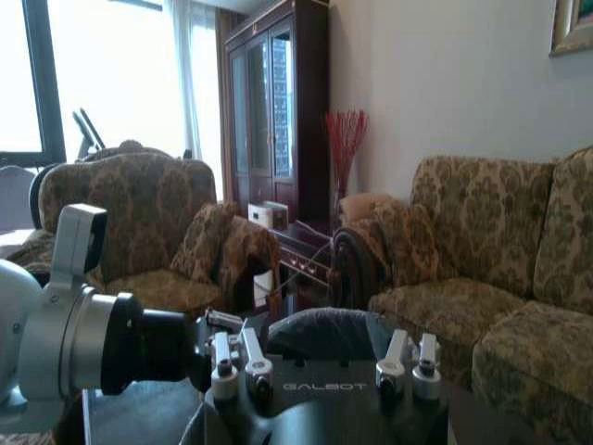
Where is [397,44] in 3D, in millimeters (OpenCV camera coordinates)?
(781, -1092, 2401)

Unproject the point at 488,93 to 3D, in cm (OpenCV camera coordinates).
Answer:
(120.4, -63.9, 190.3)

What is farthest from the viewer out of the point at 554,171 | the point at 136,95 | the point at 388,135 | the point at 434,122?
the point at 136,95

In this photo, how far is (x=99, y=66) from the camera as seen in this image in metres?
3.338

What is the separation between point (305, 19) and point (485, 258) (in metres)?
2.166

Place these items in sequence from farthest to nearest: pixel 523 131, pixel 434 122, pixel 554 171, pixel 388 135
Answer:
pixel 388 135 > pixel 434 122 > pixel 523 131 > pixel 554 171

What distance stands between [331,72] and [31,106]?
2987mm

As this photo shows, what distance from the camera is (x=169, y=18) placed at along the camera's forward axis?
12.086 feet

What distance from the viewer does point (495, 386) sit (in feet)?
3.585

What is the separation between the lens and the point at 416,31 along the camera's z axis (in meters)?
2.260

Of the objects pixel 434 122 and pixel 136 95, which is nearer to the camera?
pixel 434 122

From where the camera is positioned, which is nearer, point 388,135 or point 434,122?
point 434,122

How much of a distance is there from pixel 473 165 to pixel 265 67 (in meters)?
2.288

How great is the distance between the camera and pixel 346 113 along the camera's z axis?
9.250 ft

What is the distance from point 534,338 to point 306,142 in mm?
2196

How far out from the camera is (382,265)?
163.1 cm

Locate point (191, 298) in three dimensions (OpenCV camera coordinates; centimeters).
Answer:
(-54.3, 26.7, 151.7)

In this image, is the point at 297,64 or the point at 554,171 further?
the point at 297,64

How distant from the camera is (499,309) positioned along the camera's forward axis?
1.387 metres

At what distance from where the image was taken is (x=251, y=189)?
12.513 feet

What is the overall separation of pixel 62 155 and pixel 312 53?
8.815 ft

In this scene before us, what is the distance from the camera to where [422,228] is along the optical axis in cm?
173.1

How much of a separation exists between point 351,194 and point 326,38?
1173 mm
